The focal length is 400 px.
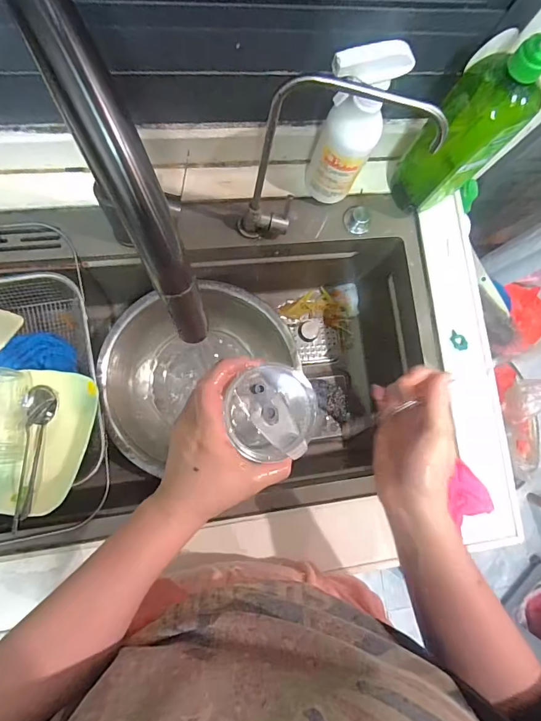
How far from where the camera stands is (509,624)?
1.113ft

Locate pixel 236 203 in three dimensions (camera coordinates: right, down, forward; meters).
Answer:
(-0.050, -0.233, 0.592)

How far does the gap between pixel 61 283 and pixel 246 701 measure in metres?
0.535

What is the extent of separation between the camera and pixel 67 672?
0.282 metres

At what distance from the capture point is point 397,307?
2.204 ft

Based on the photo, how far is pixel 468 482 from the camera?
0.574 m

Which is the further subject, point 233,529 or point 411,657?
point 233,529

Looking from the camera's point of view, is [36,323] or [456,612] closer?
[456,612]

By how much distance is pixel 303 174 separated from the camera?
0.612 m

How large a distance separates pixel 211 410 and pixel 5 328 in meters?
0.392

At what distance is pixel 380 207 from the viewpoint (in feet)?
2.162

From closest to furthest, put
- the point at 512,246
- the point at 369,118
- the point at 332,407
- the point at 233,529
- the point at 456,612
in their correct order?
1. the point at 456,612
2. the point at 369,118
3. the point at 233,529
4. the point at 332,407
5. the point at 512,246

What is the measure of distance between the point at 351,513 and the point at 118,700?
39.8 cm

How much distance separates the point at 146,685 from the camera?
9.83 inches

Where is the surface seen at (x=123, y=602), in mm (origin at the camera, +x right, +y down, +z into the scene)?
(-114, 188, 309)

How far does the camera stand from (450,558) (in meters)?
0.346

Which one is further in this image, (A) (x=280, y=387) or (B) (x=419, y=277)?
(B) (x=419, y=277)

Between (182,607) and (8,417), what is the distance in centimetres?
38.4

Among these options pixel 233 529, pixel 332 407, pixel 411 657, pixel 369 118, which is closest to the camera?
pixel 411 657

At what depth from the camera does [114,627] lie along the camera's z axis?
11.91 inches

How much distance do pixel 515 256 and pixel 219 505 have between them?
3.656 ft

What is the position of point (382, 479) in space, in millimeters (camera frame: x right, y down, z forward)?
(105, 112, 376)

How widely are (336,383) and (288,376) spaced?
0.431m
